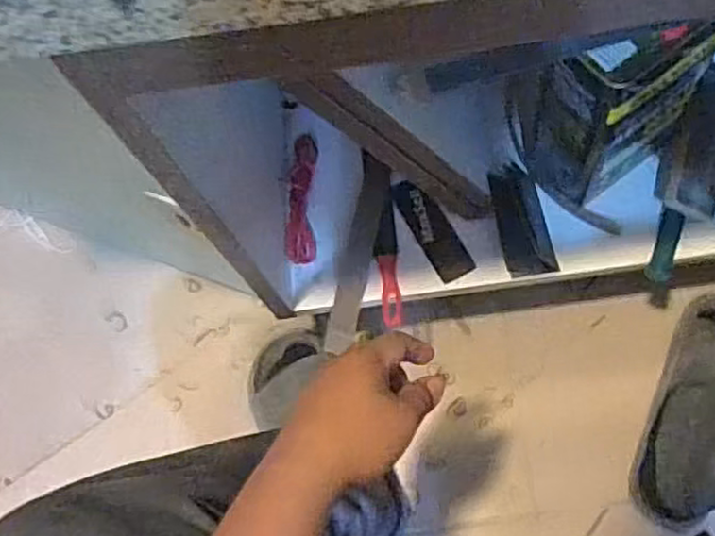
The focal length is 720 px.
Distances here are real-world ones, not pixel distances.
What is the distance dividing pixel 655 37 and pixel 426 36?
197 mm

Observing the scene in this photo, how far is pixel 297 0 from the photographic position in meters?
0.302

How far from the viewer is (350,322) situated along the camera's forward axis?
0.778 metres

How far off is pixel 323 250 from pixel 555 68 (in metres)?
0.335

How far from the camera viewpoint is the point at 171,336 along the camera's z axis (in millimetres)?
997

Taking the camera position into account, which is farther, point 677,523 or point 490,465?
point 490,465

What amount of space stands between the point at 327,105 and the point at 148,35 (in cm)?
28.3

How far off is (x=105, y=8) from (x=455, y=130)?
45.7 cm

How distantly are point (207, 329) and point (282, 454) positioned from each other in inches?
23.23

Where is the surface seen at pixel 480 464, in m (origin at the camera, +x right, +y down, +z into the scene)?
(0.149, 0.238, 0.867)

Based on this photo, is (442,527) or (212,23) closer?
(212,23)

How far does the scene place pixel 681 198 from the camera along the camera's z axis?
747 millimetres

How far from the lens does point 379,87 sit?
58.2cm

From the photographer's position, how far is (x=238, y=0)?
0.976 feet

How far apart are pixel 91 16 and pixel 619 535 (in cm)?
75.8

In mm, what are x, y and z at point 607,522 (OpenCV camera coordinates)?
(286, 291, 809)

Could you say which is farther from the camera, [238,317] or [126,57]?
[238,317]

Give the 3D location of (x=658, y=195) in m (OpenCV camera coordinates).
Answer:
(0.337, -0.080, 0.769)

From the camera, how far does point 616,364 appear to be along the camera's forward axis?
34.30 inches

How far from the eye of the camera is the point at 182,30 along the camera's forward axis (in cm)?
31.6

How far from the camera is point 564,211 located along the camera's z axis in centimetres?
78.0

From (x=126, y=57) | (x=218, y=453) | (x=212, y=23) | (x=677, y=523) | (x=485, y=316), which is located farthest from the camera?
(x=485, y=316)

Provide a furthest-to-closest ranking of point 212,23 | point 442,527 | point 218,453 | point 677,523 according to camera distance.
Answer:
point 442,527
point 677,523
point 218,453
point 212,23
